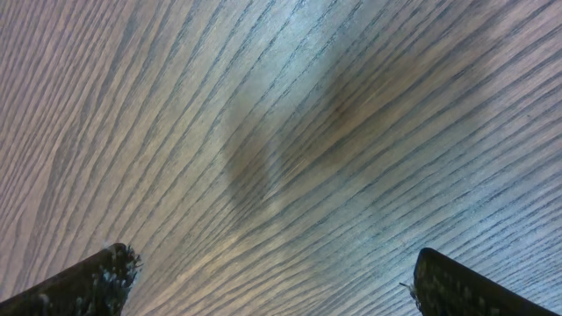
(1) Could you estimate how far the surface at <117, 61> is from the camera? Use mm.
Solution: 161 mm.
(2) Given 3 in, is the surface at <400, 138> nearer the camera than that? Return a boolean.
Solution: False
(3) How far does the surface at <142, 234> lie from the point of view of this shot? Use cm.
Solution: 19.8 cm.
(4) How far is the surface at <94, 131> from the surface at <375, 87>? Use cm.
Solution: 17.0 cm.
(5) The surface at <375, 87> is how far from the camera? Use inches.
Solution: 5.2 in.
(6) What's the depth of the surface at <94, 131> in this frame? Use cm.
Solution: 18.0 cm.
